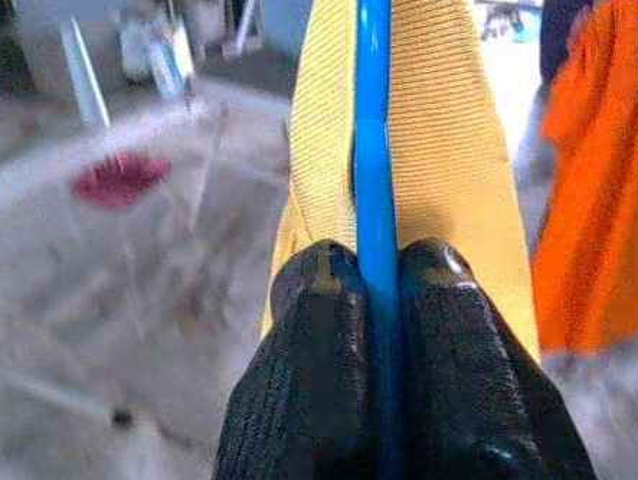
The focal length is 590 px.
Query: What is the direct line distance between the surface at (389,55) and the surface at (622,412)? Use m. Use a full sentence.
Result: The estimated distance from the surface at (622,412) to the surface at (389,55) is 1.042 m.
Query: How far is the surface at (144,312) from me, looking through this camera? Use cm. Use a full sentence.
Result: Seen from the camera, the surface at (144,312) lies at a depth of 115.3 cm.
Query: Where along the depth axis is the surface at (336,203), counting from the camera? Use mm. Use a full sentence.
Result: From where the picture was taken, the surface at (336,203) is about 107 mm away.
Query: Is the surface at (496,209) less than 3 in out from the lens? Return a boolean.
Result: false
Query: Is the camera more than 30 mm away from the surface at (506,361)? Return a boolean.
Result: true
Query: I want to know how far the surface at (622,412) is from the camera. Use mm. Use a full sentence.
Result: The surface at (622,412) is at a depth of 954 mm.
